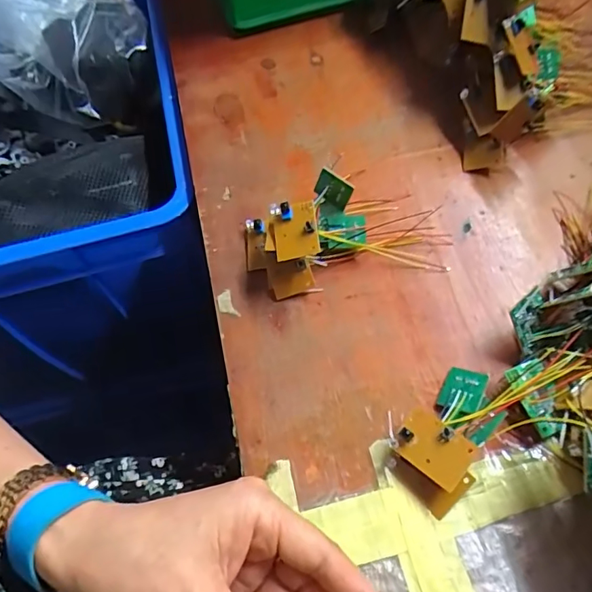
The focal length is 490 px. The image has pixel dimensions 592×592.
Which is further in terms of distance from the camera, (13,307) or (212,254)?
(13,307)

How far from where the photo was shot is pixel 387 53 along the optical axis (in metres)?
0.530

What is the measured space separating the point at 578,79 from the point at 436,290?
0.902 feet

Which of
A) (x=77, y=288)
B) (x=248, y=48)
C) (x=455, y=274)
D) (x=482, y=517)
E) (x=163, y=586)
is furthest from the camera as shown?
(x=248, y=48)

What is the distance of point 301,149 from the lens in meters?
0.451

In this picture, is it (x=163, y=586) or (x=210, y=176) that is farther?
(x=210, y=176)

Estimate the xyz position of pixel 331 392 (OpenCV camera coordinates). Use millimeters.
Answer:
(24, 64, 327)

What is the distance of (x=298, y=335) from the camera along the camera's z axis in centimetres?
35.1

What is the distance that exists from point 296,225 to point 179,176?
0.172m

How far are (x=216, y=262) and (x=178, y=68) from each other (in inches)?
11.43

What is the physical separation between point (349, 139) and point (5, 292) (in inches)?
14.13

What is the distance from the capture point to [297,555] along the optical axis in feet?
0.706

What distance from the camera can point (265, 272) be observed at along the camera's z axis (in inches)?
14.94

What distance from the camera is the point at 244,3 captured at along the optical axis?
669 millimetres

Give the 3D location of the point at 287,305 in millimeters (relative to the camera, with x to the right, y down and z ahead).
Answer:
(-6, 7, 365)

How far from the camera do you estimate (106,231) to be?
43.0 cm

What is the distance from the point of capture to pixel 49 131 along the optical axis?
0.623 m

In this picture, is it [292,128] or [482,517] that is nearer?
[482,517]

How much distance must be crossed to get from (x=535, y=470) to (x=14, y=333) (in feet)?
1.687

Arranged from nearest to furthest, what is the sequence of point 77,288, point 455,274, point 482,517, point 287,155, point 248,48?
point 482,517
point 455,274
point 287,155
point 77,288
point 248,48

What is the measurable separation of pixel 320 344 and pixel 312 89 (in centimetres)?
28.7

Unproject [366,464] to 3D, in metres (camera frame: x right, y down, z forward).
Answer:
(0.043, 0.103, 0.300)

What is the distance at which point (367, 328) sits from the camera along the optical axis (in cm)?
35.0
